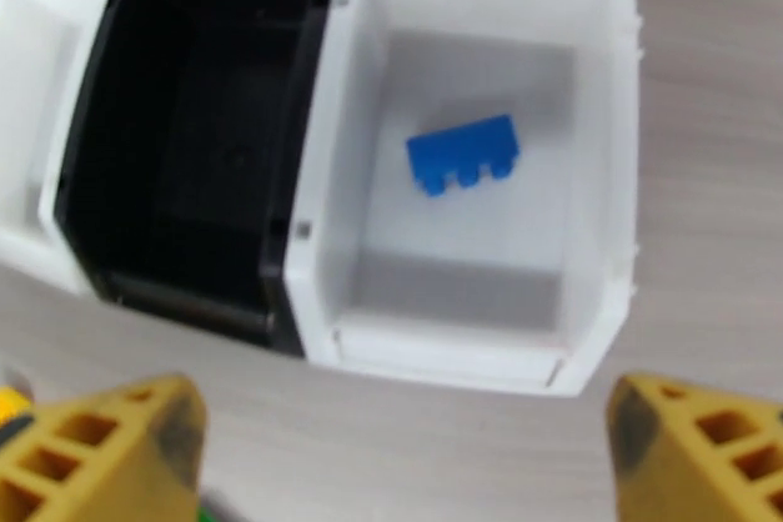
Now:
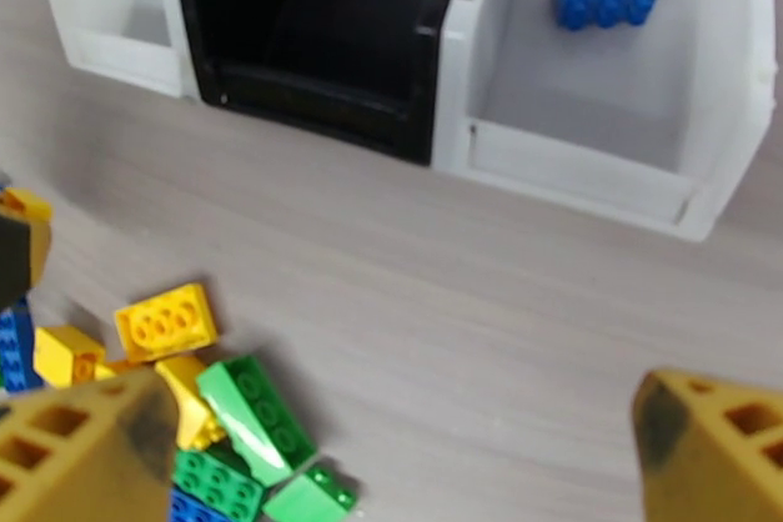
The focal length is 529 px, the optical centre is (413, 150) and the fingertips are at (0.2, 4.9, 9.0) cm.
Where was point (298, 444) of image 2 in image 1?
out of view
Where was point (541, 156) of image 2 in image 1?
[405, 352]
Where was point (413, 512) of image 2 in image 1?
out of view
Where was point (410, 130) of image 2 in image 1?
[279, 336]
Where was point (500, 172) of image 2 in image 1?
[371, 363]
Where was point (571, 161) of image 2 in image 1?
[435, 353]
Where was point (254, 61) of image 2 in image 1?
[135, 271]
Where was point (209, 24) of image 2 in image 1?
[88, 243]
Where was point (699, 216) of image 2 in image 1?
[573, 376]
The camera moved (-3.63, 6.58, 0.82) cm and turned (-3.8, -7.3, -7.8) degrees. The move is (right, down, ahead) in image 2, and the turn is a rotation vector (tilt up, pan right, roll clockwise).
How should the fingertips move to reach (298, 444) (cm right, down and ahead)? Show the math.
Same point in image 1: out of view, so can't triangulate
Depth by eye: about 22.2 cm
Right of the camera: about -5.6 cm
Down from the camera: about 14.4 cm
Offset = (right, down, depth) - fingertips = (-5.6, 14.4, 22.2) - (0.2, 4.9, 9.0) = (-5.8, 9.5, 13.2) cm
Between the fingers? no
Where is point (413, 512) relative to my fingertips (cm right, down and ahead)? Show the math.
Same point in image 1: out of view, so can't triangulate
Depth by eye: about 21.4 cm
Right of the camera: about 0.0 cm
Down from the camera: about 18.1 cm
Offset = (right, down, depth) - fingertips = (0.0, 18.1, 21.4) - (0.2, 4.9, 9.0) = (-0.2, 13.2, 12.4) cm
Between the fingers? no
